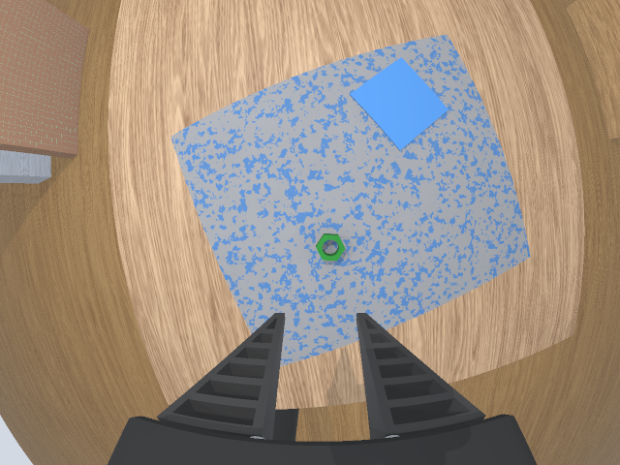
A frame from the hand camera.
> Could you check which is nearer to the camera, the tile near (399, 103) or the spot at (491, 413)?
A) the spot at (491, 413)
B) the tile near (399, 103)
B
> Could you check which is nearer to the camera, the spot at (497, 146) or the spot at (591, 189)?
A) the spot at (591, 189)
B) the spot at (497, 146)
B
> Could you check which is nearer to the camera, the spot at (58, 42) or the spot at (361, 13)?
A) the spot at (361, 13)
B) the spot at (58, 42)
A
